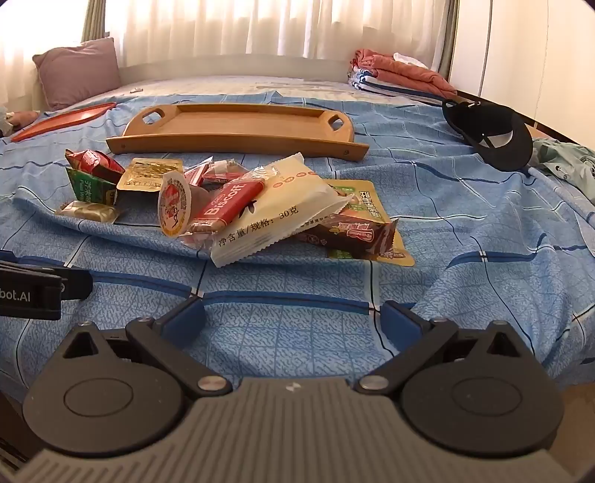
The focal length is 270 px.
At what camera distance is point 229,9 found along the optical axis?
1232mm

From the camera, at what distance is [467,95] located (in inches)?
45.52

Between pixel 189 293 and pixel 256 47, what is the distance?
1.728 meters

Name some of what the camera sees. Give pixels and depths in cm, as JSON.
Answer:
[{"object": "black cap", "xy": [491, 133], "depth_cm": 59.3}, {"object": "pale yellow packet", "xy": [282, 211], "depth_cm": 17.1}, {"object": "wooden tray", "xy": [238, 126], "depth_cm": 44.9}, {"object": "brown chocolate bar", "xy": [353, 232], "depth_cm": 18.7}]

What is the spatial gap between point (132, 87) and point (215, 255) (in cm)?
157.6

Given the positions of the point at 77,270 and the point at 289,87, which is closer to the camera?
the point at 77,270

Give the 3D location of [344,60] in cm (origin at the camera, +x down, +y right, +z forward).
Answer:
(-112.2, 31.3, 148.5)

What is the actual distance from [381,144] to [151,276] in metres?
0.422

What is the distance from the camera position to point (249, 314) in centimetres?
15.1

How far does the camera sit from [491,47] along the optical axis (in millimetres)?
852

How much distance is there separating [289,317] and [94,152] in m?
0.260

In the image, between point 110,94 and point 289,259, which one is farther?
point 110,94

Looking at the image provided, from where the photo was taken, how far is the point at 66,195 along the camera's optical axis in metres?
0.229

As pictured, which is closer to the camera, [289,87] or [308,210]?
[308,210]

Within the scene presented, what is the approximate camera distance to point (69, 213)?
184 millimetres

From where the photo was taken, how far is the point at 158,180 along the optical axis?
0.232 meters

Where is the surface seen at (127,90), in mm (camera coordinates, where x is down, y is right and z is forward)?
(-775, -880, 1117)

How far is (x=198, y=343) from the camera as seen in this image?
0.431ft
